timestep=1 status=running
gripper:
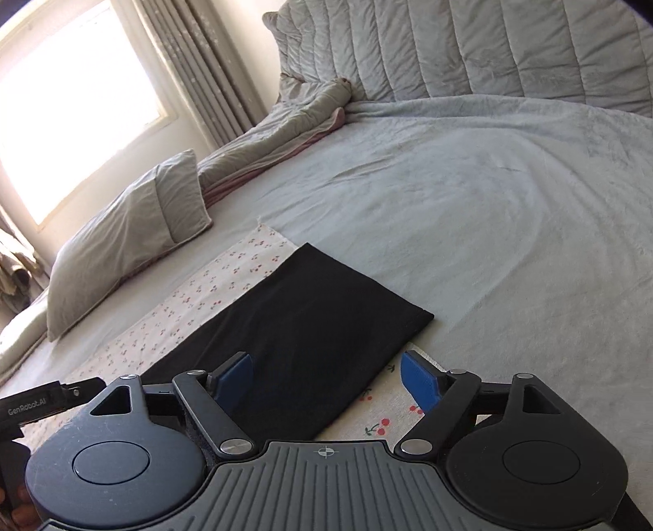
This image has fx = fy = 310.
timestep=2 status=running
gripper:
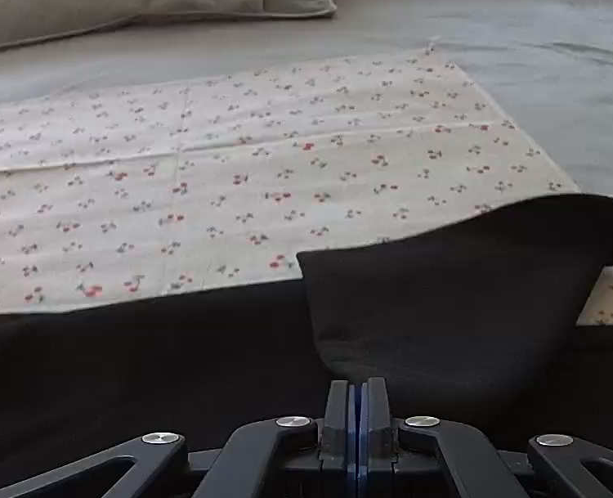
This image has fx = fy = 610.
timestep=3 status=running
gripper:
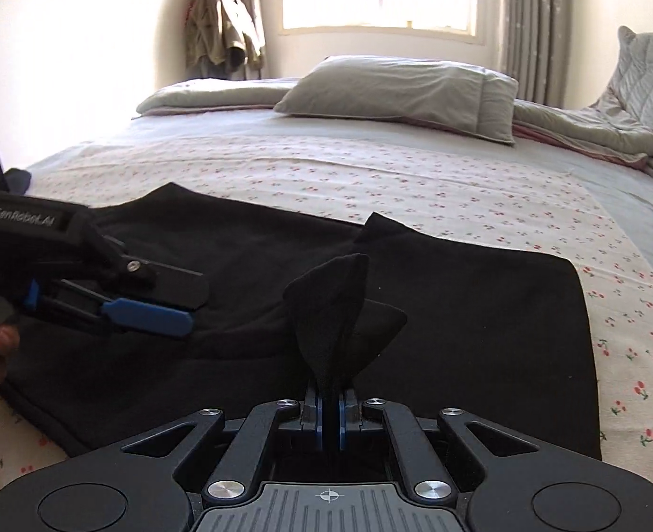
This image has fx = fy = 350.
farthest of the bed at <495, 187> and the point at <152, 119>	point at <152, 119>
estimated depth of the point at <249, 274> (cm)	26
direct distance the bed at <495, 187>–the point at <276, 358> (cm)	42
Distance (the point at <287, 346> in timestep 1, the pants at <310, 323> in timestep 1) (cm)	3
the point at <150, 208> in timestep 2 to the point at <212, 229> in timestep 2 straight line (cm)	6
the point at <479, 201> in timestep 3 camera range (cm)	42
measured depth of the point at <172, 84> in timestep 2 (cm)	64
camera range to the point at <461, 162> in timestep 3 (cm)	58
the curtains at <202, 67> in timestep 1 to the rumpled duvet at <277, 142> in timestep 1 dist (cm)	152
